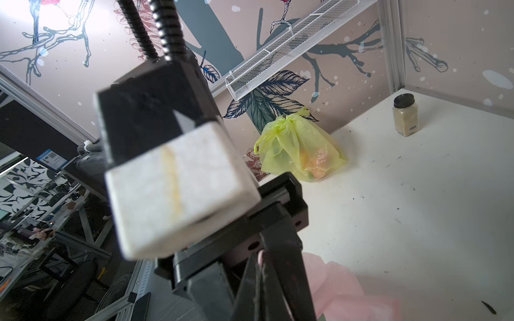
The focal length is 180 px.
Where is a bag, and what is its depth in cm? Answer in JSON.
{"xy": [295, 147], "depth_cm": 55.4}
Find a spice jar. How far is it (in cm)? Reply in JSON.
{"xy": [405, 107], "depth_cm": 46.6}
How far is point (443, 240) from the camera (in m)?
0.338
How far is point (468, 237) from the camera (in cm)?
32.4
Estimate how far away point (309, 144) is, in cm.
53.9
